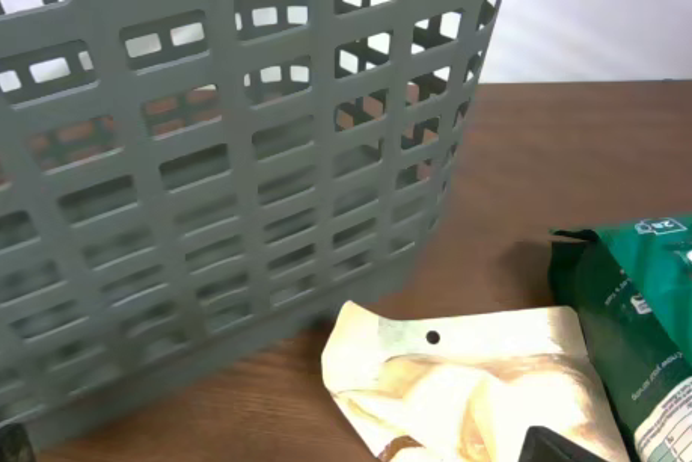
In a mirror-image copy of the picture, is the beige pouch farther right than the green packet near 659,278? Yes.
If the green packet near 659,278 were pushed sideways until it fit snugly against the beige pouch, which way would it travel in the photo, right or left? Left.
